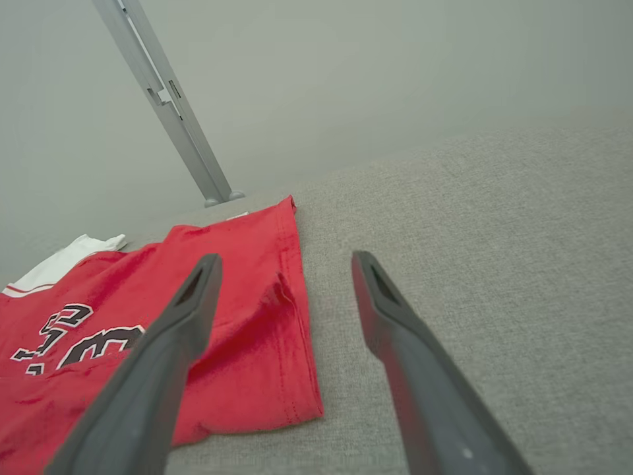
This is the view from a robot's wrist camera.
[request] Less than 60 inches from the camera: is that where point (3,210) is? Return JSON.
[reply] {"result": true}
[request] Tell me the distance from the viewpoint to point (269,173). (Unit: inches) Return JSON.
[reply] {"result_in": 28.7}
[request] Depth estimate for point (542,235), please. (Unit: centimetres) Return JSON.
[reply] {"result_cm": 24.3}
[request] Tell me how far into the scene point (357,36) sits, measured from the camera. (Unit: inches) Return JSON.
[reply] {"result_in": 22.6}
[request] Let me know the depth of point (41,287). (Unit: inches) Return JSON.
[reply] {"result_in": 14.3}
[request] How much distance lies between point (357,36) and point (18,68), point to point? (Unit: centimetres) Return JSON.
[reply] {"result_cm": 67.1}
